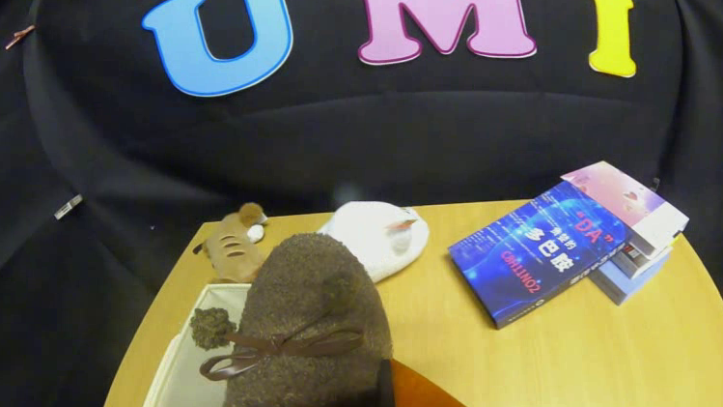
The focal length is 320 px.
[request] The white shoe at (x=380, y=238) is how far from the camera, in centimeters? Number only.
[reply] 44.6
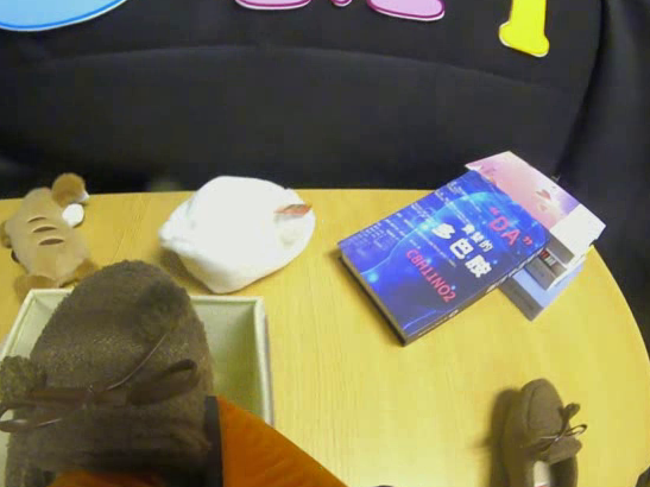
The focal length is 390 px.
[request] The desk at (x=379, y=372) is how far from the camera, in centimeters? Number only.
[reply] 41.9
